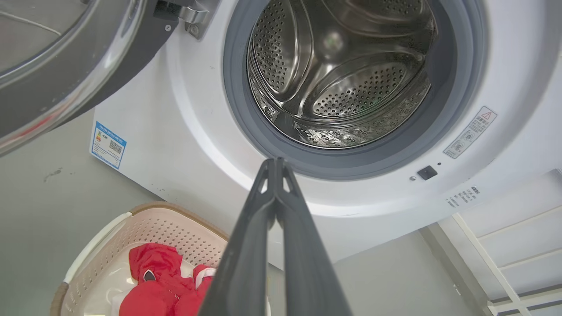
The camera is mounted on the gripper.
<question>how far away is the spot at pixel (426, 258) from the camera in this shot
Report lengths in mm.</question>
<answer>1218 millimetres</answer>
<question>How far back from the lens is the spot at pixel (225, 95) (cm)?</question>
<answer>35.2 centimetres</answer>
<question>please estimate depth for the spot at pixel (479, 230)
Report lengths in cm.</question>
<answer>146.6 centimetres</answer>
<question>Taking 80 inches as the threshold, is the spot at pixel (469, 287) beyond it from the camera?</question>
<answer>no</answer>
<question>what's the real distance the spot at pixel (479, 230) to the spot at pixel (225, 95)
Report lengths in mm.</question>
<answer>1971 millimetres</answer>
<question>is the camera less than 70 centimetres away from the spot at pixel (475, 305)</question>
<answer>no</answer>
